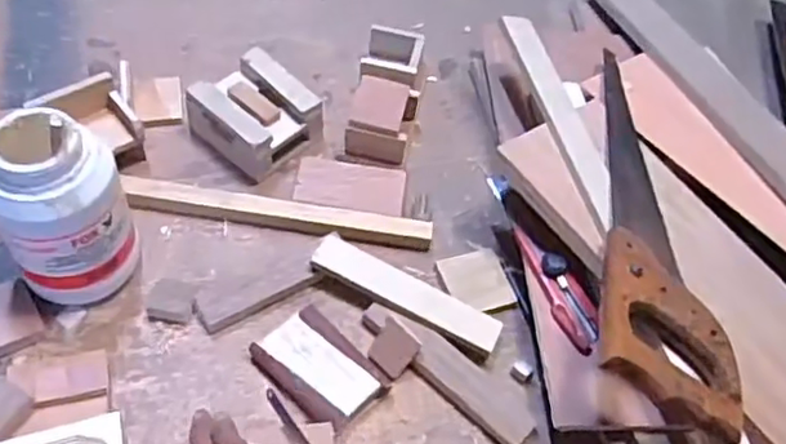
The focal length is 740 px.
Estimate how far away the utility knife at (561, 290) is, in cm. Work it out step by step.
Edges: (514, 225), (594, 349)
True size across the view ≈ 12.7 cm
Apparent size = √((594 - 514)² + (349 - 225)²) = 148 px
Distance = focal length · true size / apparent size = 740 · 12.7 / 148 = 63.5 cm
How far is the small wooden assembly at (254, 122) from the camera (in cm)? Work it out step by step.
Edges: (195, 82), (287, 159)
True size across the view ≈ 12.0 cm
Apparent size = √((287 - 195)² + (159 - 82)²) = 120 px
Distance = focal length · true size / apparent size = 740 · 12.0 / 120 = 74.0 cm
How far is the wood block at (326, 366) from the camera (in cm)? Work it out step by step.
Edges: (276, 327), (361, 410)
True size across the view ≈ 9.8 cm
Apparent size = √((361 - 276)² + (410 - 327)²) = 119 px
Distance = focal length · true size / apparent size = 740 · 9.8 / 119 = 60.9 cm
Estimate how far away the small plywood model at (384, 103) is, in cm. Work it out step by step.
Edges: (400, 29), (372, 161)
True size across the view ≈ 14.2 cm
Apparent size = √((400 - 372)² + (161 - 29)²) = 135 px
Distance = focal length · true size / apparent size = 740 · 14.2 / 135 = 77.8 cm
